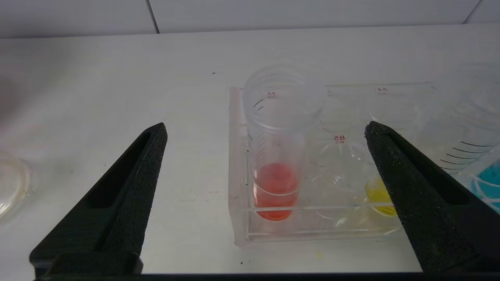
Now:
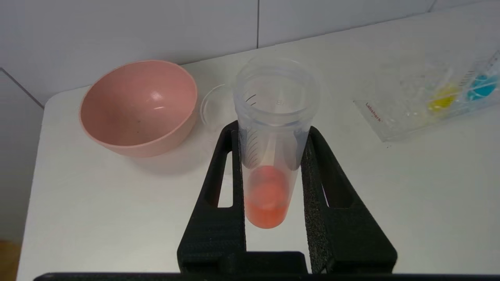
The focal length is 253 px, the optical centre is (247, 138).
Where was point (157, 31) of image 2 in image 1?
out of view
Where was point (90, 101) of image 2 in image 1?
out of view
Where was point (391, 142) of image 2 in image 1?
[254, 256]
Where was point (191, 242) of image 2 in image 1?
on the gripper
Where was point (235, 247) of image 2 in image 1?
on the gripper
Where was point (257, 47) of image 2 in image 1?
[157, 31]
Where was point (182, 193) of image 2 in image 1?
out of view
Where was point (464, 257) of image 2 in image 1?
out of view
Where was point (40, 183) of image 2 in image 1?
out of view
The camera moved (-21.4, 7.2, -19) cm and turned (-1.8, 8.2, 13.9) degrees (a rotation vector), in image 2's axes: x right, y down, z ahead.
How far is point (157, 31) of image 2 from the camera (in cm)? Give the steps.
Same point in image 1: out of view, so can't triangulate
Depth by eye ≈ 40.0 cm
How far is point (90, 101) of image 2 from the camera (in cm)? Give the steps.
Same point in image 1: out of view, so can't triangulate
Depth by eye ≈ 33.3 cm
